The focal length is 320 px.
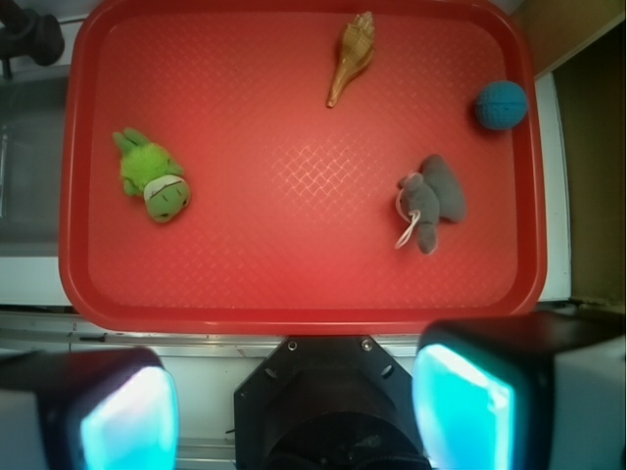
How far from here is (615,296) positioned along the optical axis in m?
0.235

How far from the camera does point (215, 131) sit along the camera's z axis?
0.870 ft

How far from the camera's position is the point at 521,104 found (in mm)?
248

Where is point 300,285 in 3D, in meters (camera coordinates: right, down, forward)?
(0.002, 0.037, 0.259)

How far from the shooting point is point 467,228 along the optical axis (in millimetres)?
268

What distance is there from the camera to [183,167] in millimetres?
262

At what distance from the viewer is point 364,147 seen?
26.9 cm

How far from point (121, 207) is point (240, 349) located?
15.1cm

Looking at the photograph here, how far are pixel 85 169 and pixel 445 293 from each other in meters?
0.313

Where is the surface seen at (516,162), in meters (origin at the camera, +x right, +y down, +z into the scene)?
(0.190, -0.068, 0.270)

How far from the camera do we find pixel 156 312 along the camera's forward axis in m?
0.250

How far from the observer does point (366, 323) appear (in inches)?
9.63

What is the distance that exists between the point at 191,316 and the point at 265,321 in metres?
0.058

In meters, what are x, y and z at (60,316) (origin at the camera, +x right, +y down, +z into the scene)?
(-0.204, 0.066, 0.264)

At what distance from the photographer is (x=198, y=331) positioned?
0.806 ft

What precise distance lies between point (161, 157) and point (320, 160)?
126 mm

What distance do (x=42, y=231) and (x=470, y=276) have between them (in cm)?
37.0

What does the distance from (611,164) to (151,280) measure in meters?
0.385
